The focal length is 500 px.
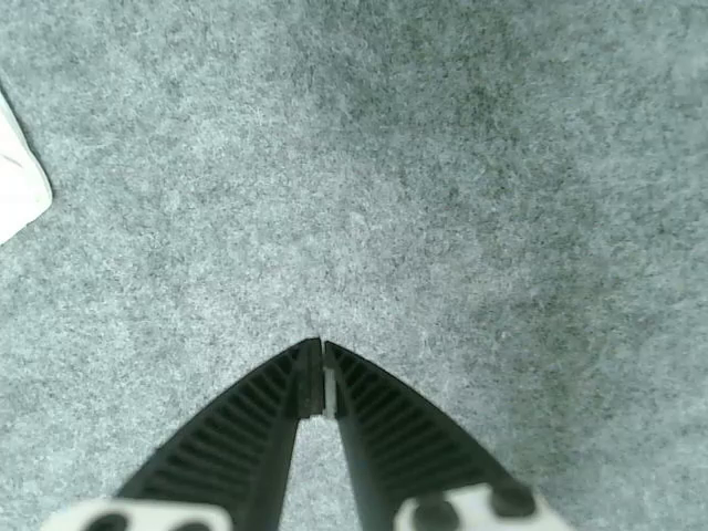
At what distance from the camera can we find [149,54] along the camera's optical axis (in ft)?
0.520

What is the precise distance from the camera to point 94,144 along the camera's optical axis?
6.50 inches

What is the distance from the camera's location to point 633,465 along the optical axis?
0.245m

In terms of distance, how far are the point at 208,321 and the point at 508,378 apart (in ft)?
0.414

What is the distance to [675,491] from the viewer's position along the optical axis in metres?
0.258

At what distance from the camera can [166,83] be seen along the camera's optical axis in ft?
0.532

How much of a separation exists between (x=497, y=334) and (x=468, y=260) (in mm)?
37

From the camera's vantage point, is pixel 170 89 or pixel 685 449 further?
pixel 685 449

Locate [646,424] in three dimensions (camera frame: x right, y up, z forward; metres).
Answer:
(0.137, -0.074, 0.228)

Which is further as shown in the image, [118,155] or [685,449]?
[685,449]

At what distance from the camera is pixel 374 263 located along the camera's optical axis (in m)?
0.187

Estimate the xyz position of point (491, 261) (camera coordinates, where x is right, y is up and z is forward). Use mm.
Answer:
(54, 0, 185)

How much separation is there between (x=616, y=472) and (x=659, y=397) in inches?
2.07

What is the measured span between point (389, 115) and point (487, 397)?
128mm

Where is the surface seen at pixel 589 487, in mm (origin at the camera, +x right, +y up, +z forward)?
(123, -113, 253)

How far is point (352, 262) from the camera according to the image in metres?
0.187

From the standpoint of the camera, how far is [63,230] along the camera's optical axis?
0.584ft

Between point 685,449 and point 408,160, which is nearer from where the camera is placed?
point 408,160

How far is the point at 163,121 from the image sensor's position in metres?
0.165

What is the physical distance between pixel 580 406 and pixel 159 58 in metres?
0.215

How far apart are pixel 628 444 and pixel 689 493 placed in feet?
0.207
